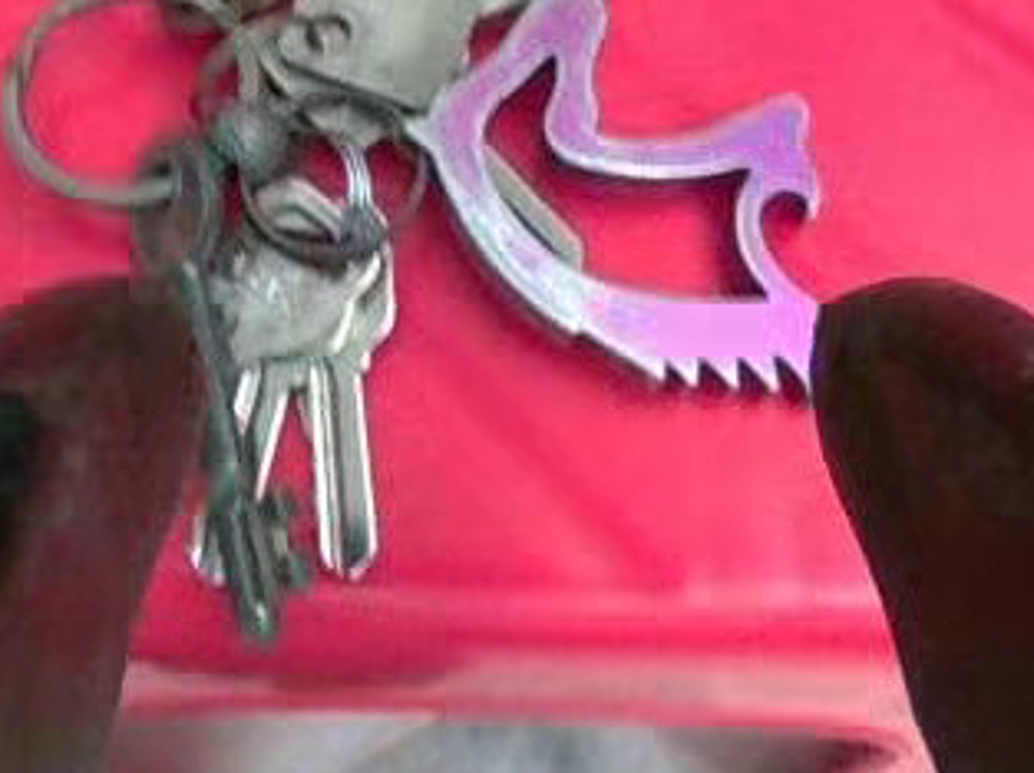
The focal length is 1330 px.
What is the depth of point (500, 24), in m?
0.169
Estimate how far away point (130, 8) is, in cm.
17.7
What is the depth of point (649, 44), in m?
0.171
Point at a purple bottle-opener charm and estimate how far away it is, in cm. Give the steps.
Pixel: (668, 335)
Edges: (445, 90), (781, 269)
Span in the image = sqrt((781 - 445)^2 + (269 - 90)^2) = 381 px
Real span: about 4.5 cm
Distance = focal length * real span / span in the image = 1330 * 4.5 / 381 = 15.7 cm
